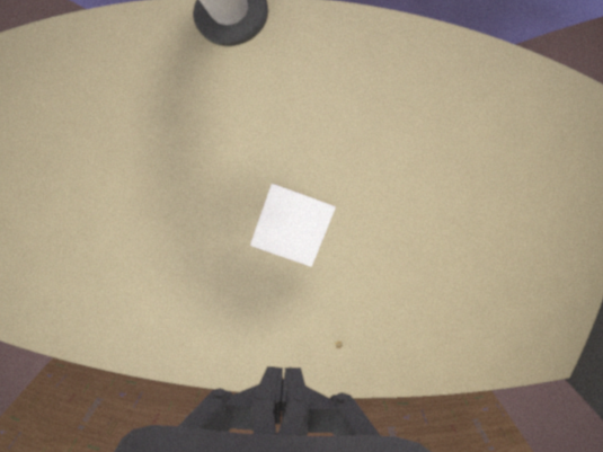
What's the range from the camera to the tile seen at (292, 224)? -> About 16.7 inches.
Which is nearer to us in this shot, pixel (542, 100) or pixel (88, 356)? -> Pixel (542, 100).
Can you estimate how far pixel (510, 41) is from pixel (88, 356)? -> About 51.1 inches.
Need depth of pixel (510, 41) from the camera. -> About 31.3 inches.
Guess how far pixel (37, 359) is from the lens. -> About 57.6 inches.
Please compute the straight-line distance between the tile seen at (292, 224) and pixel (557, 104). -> About 17.0 inches.
